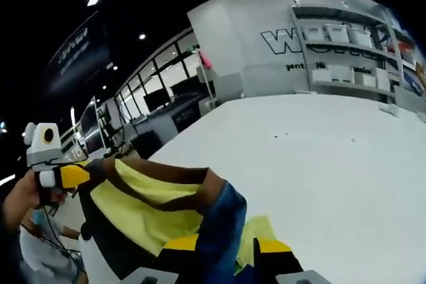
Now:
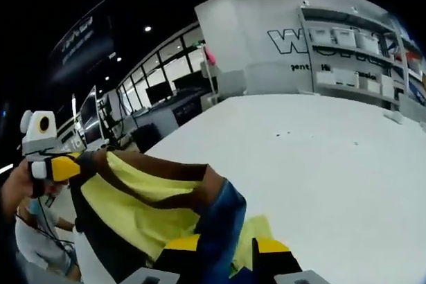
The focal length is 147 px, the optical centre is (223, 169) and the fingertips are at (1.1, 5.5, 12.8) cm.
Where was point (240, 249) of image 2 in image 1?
[242, 248]
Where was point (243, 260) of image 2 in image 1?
[247, 258]
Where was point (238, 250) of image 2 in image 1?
[241, 249]
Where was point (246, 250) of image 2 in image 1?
[248, 249]
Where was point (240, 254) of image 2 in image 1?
[243, 253]
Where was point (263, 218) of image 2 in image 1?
[265, 218]
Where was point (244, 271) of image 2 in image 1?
[248, 268]
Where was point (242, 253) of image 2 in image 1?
[245, 252]
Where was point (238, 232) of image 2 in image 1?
[240, 232]
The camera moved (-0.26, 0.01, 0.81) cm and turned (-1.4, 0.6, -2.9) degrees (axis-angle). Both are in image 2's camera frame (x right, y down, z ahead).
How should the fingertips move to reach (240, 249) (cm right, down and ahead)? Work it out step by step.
Same point in image 1: (242, 248)
Lens distortion: too large to triangulate
Depth by eye: about 16.5 cm
Right of the camera: about 2.1 cm
Down from the camera: about 10.0 cm
Offset = (right, down, depth) - fingertips = (2.1, 10.0, 16.5) - (1.1, 5.5, 12.8) = (1.0, 4.5, 3.7) cm
Between the fingers? no
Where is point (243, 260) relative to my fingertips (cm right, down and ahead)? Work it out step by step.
Same point in image 1: (247, 258)
Lens distortion: too large to triangulate
Depth by eye: about 15.1 cm
Right of the camera: about 2.4 cm
Down from the camera: about 11.0 cm
Offset = (right, down, depth) - fingertips = (2.4, 11.0, 15.1) - (1.1, 5.5, 12.8) = (1.3, 5.5, 2.3) cm
Between the fingers? no
